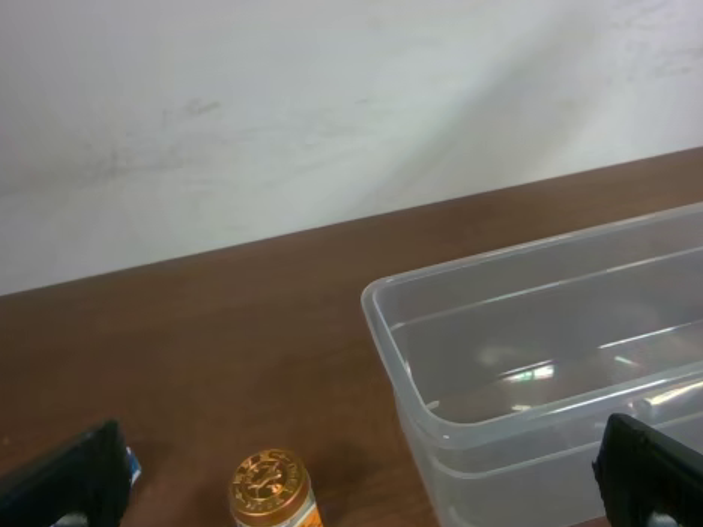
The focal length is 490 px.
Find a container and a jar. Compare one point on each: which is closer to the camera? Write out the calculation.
Container: pixel (631, 317), depth ≈ 35.2 cm
Jar: pixel (274, 511), depth ≈ 22.7 cm
Compare the depths: 22.7 < 35.2
Answer: jar
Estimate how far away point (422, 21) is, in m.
0.554
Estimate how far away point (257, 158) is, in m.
0.582
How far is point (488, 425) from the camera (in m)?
0.193
